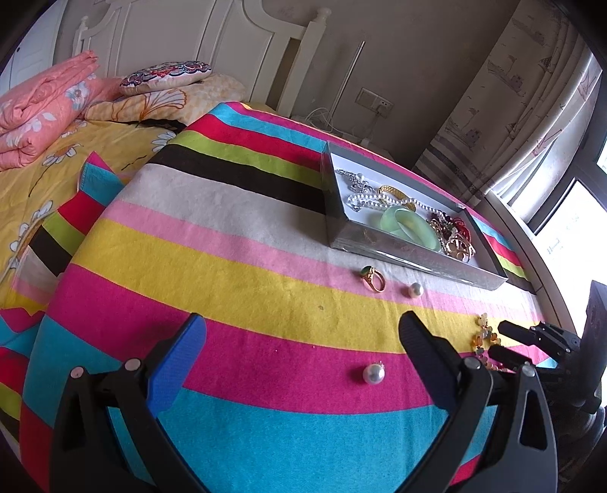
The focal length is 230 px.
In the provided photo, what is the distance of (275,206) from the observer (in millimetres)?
207

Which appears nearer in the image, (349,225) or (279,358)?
(279,358)

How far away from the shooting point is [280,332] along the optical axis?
13.2cm

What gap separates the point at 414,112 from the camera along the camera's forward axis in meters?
0.90

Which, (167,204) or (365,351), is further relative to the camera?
(167,204)

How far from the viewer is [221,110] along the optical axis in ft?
1.02

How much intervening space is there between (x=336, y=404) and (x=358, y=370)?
0.03 m

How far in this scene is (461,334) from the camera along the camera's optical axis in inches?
7.13

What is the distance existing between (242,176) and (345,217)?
0.12 metres

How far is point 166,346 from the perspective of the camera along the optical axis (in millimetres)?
76

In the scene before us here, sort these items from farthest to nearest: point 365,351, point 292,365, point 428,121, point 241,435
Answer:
point 428,121
point 365,351
point 292,365
point 241,435

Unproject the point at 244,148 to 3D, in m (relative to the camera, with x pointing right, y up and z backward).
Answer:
(-0.072, 0.124, -0.264)

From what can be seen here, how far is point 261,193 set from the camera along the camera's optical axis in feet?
0.70

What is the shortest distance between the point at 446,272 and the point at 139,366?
0.27 meters

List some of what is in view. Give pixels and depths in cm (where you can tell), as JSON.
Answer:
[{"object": "gold ring", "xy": [374, 279]}, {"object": "loose pearl", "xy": [374, 372], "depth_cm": 12.2}]

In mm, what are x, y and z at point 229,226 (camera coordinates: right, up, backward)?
(-56, 18, -173)

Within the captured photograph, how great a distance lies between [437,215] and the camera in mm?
309

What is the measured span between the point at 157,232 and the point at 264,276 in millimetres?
84
